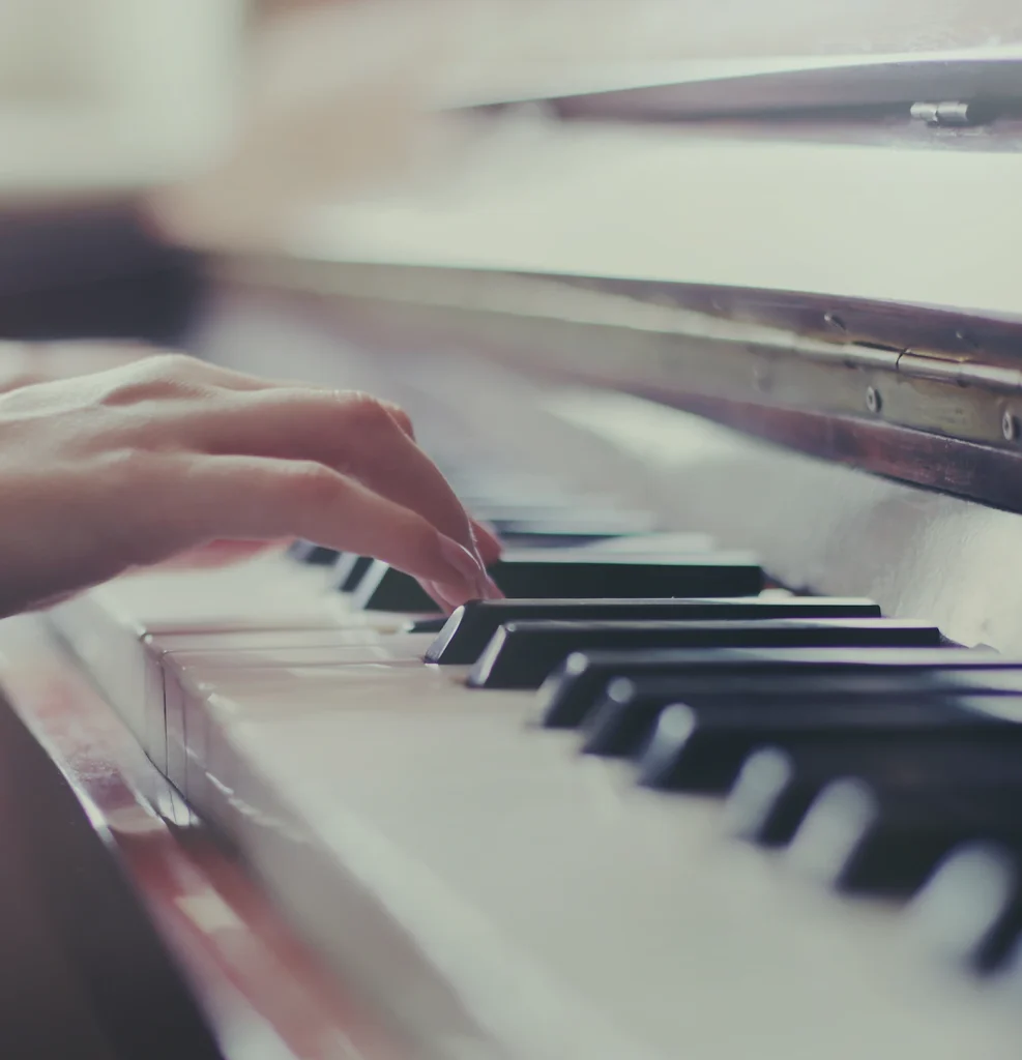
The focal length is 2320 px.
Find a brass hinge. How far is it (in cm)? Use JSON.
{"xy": [947, 114], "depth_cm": 50.2}
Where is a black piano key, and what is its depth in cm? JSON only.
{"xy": [567, 637], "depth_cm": 45.9}
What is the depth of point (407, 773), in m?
0.396
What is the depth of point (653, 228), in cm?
63.1
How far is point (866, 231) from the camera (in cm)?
53.0
